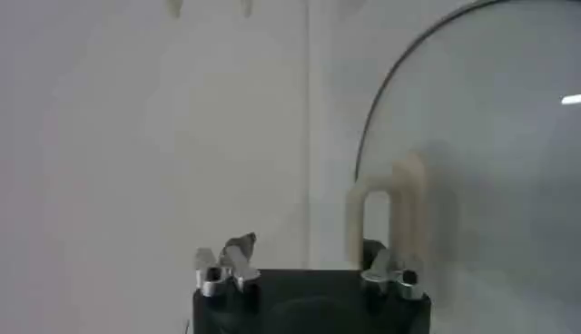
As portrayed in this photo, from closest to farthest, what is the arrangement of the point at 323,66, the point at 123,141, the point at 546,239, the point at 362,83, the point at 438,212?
1. the point at 546,239
2. the point at 438,212
3. the point at 362,83
4. the point at 323,66
5. the point at 123,141

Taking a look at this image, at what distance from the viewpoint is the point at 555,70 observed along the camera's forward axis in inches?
5.54

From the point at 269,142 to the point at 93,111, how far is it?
31.0cm

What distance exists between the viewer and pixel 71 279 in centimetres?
54.5

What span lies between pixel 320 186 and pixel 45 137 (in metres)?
0.477

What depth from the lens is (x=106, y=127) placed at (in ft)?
1.713

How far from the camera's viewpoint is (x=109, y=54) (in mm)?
507

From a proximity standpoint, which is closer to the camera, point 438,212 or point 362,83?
point 438,212

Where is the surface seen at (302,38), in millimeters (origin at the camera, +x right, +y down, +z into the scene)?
(21, -245, 554)

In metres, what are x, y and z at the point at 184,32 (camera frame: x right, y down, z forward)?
(-0.186, -0.243, 0.522)

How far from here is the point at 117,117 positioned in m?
0.522

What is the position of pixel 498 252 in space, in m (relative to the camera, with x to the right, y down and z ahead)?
(0.120, 0.047, 0.172)

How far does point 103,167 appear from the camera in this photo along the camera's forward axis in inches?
20.84

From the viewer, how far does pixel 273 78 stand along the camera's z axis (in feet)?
1.820

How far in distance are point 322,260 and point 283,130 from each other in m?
0.246

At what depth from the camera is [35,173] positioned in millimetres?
516

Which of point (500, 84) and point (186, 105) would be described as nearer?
point (500, 84)

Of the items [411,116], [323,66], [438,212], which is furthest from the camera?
[323,66]

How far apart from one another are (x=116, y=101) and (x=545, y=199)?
0.584 metres

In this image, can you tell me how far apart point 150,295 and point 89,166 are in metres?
0.264

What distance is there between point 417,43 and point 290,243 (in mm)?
445

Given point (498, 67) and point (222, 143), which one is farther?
point (222, 143)

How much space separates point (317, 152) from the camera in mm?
510
